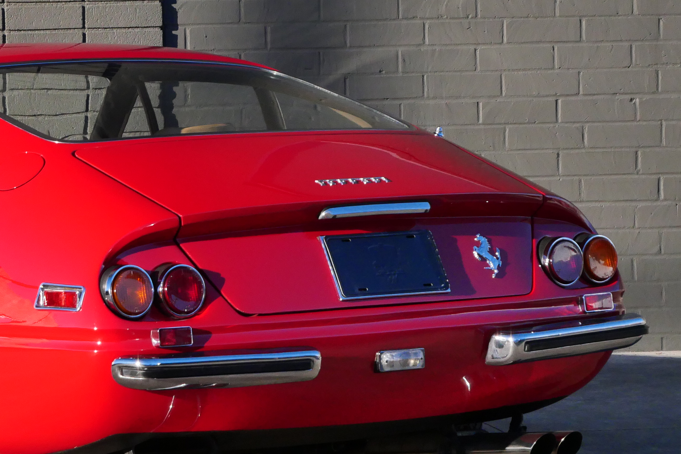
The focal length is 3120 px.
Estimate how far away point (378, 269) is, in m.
7.003
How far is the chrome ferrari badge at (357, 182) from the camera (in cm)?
691.7
